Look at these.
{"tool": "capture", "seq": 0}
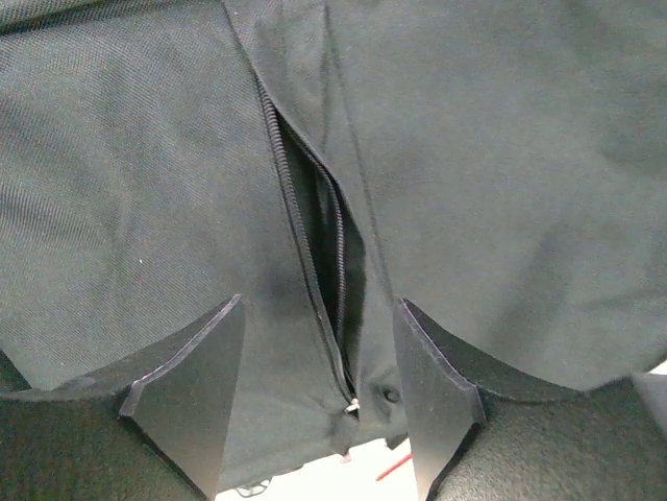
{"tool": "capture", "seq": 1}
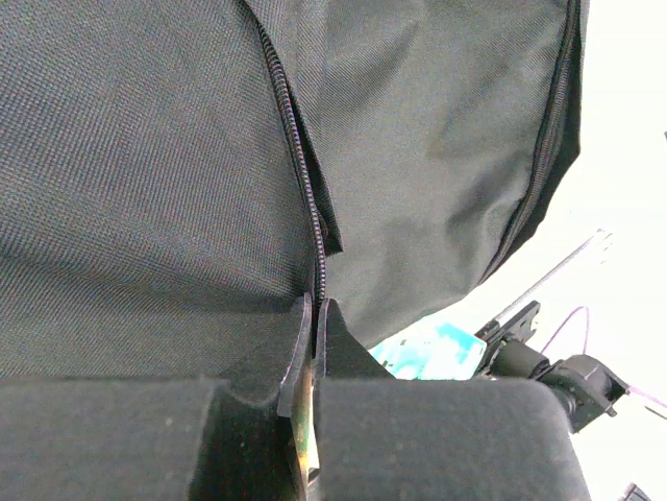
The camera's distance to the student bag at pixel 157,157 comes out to 0.138 m.
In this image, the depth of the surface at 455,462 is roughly 0.029 m.
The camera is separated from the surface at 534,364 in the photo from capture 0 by 0.233 m.
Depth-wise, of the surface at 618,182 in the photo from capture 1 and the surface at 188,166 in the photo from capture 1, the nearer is the surface at 188,166 in the photo from capture 1.
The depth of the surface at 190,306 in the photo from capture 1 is 0.169 m.
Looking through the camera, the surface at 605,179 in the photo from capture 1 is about 0.582 m away.
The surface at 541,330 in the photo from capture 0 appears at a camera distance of 0.230 m.
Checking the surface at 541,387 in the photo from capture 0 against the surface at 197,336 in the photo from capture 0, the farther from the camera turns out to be the surface at 197,336 in the photo from capture 0.
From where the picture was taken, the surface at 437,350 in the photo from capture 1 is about 0.365 m away.
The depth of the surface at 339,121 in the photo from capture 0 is 0.176 m.
